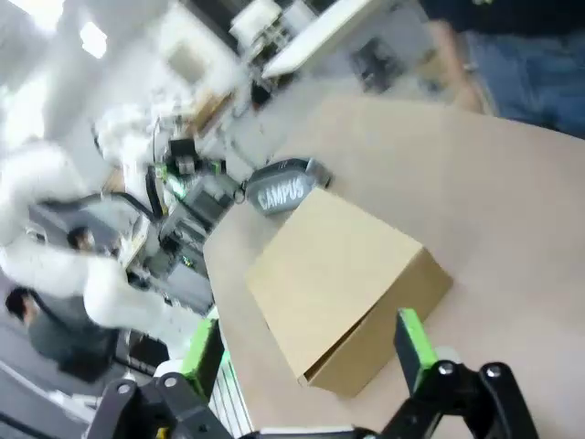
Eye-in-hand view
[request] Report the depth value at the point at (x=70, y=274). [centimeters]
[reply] 61.8 centimeters
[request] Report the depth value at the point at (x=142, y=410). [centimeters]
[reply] 8.6 centimeters
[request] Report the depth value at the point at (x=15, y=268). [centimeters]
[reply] 52.5 centimeters
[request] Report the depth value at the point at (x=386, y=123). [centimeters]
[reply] 62.5 centimeters
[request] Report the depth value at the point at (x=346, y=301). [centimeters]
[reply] 33.2 centimeters
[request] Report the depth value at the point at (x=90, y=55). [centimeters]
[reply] 334.6 centimeters
